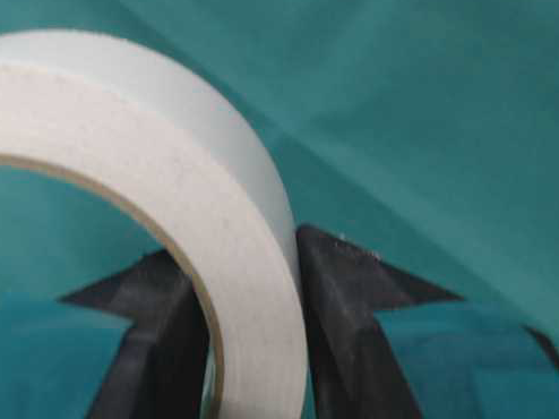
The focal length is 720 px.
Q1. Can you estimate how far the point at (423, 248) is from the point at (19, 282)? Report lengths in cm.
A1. Approximately 22.5 cm.

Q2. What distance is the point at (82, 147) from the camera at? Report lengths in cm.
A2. That's 10.4 cm.

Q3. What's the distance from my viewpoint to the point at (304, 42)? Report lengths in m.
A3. I'd say 0.314 m.

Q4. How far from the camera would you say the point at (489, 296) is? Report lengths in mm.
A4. Approximately 284 mm.

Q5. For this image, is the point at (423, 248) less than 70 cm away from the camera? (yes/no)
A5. Yes.

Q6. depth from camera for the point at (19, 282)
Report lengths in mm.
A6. Estimated at 393 mm.

